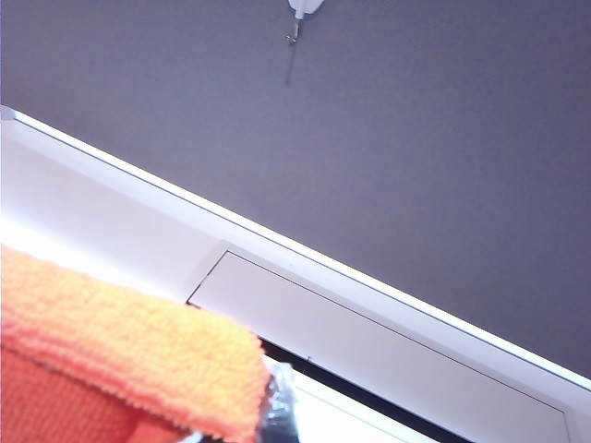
The estimated depth of the bench @ (x=93, y=221) from the camera is 41.8 centimetres.
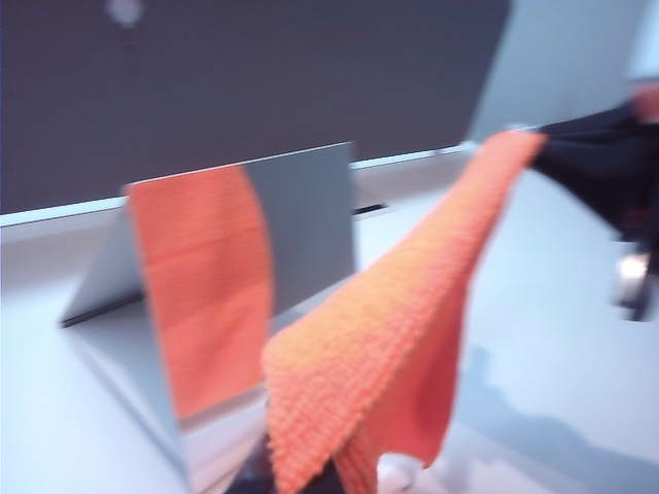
The estimated depth of pixel (x=541, y=114) from the camera is 132.4 centimetres.
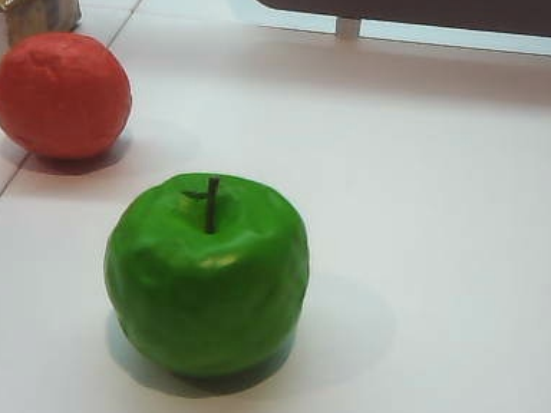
The estimated depth of pixel (x=289, y=296) from the camera is 25.4 centimetres.
